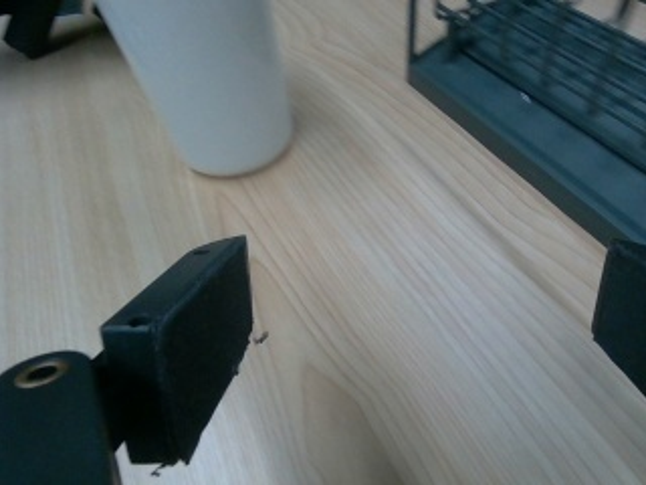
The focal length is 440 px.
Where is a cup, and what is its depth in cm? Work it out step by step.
Pixel: (202, 83)
Edges: (147, 92), (279, 65)
Apparent size = √((279 - 147)² + (92 - 65)²) = 135 px
Physical size ≈ 6.1 cm
Distance = focal length · physical size / apparent size = 440 · 6.1 / 135 = 19.9 cm
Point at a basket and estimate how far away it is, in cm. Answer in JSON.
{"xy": [620, 112], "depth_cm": 21.2}
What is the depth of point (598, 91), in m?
0.21
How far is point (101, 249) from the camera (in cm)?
20.5
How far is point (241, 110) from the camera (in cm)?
20.4
